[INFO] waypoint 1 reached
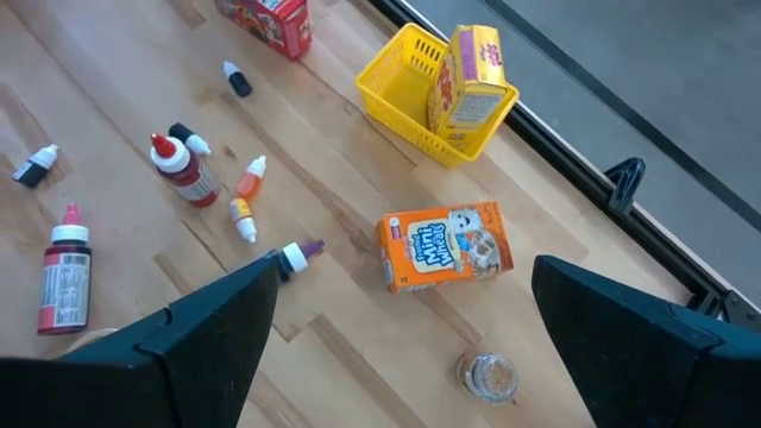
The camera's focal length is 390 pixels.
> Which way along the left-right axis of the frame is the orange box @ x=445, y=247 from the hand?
right
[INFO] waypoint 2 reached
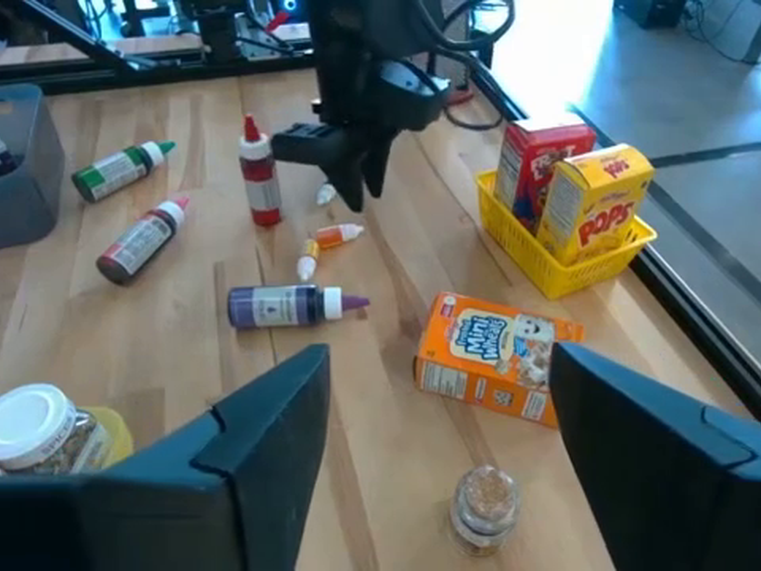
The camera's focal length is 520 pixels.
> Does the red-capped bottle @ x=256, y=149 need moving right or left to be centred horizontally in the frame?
right
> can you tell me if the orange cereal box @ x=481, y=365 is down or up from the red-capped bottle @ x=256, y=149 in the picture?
down
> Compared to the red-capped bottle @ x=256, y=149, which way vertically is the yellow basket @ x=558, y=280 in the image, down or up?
down
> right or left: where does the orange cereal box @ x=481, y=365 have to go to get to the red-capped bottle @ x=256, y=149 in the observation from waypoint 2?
left
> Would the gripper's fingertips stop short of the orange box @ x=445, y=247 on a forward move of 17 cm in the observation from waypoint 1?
yep
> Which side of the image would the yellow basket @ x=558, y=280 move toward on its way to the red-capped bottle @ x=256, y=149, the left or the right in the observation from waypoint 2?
left
